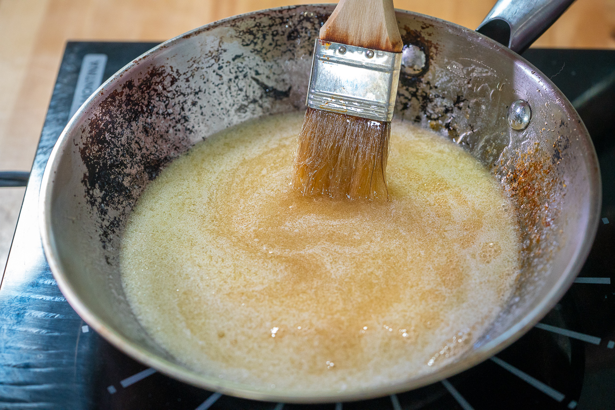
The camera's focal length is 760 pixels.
Camera distance of the surface at (378,284)?
A) 682 millimetres
B) 474 millimetres
C) 329 millimetres
D) 228 millimetres
Answer: C)
Camera distance of the metal brush ferrule at pixel (354,80)?
A) 100 millimetres
B) 226 millimetres
C) 340 millimetres
D) 151 millimetres
Answer: C)
I need to know if the surface at (540,199) is closer than 160 millimetres to the camera.
A) Yes
B) No
Answer: B)
In terms of distance from the camera, by what margin does the surface at (280,47) exceed the browned butter in pan at pixel (318,264)?
A) 60 millimetres
B) 96 millimetres
Answer: A)
From the viewpoint of this shot, is the brush bristle at pixel (342,156) under 170 millimetres away?
A) Yes
B) No
Answer: B)
